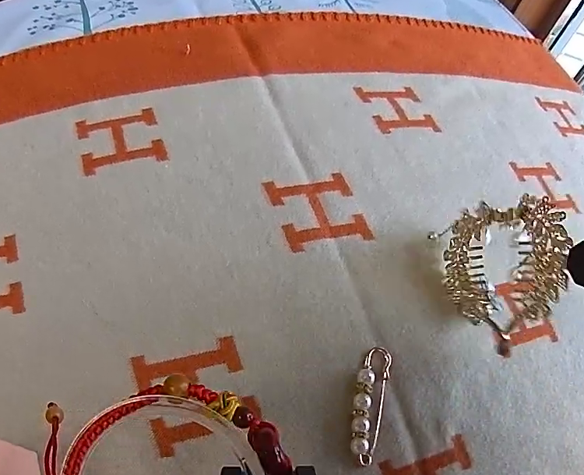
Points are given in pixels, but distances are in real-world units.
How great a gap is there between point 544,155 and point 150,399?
1.069ft

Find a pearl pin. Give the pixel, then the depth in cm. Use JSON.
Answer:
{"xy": [367, 407], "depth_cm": 19.5}

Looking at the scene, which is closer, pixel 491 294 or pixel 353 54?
pixel 491 294

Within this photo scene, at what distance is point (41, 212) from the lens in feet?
0.73

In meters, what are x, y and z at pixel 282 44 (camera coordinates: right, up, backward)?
(-0.005, 0.139, -0.324)

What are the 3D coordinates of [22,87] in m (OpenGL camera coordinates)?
(-0.169, 0.109, -0.269)

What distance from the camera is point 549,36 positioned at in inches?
31.63

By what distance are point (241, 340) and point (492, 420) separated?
5.03 inches

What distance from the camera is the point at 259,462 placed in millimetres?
112

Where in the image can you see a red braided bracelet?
(137, 434)

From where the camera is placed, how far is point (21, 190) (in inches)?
8.94

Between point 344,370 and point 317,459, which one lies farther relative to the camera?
point 344,370

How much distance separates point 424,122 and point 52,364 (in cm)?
26.3

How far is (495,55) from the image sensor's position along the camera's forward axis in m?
0.39

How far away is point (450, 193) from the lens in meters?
0.28

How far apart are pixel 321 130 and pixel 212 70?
0.268 ft

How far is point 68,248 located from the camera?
8.41 inches

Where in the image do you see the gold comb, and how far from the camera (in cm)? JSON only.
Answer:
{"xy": [503, 263], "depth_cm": 25.9}

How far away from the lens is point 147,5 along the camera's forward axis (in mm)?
337

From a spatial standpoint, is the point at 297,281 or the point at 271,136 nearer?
the point at 297,281
